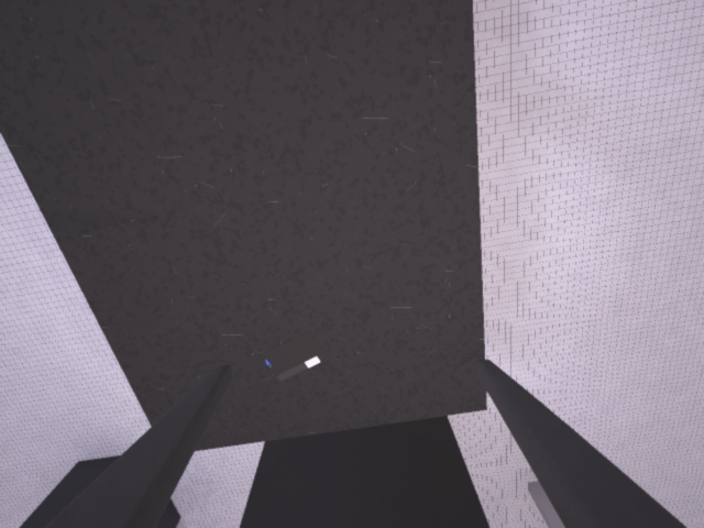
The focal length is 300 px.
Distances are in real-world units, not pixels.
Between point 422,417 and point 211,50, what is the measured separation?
0.57m

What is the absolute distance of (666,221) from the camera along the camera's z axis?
113.7 centimetres

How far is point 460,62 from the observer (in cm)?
32.9

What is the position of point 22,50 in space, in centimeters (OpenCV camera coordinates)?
(-35.1, -22.8, 32.2)

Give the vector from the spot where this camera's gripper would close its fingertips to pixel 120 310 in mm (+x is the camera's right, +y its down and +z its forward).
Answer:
(-326, 28, 317)

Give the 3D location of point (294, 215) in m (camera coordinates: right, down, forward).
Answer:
(-0.073, -0.062, 0.382)

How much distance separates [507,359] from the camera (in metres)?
1.33

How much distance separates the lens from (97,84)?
33.3 cm

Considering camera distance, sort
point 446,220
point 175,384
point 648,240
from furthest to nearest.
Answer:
1. point 648,240
2. point 175,384
3. point 446,220

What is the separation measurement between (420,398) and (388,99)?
429 mm

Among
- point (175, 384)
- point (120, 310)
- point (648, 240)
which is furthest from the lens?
point (648, 240)

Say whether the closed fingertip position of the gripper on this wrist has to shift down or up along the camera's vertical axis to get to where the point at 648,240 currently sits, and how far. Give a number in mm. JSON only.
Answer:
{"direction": "up", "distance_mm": 128}

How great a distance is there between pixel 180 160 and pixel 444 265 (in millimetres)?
355

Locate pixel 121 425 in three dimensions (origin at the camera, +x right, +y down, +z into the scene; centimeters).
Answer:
(-109.5, 76.6, 143.6)

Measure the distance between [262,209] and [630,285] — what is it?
1507mm

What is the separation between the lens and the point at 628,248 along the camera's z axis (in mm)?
1170

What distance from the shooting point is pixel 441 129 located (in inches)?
13.83

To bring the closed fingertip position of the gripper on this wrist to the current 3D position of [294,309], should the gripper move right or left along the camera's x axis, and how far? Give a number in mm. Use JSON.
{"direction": "left", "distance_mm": 82}

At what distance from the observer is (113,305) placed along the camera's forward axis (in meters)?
0.42

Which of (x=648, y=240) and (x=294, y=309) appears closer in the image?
(x=294, y=309)

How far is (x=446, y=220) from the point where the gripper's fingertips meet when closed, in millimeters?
318

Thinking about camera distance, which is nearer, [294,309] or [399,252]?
[399,252]

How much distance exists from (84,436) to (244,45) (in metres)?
1.95

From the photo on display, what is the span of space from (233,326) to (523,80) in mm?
1136

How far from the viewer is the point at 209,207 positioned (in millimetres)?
378

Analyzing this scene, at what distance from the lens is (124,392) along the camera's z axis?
137.3cm
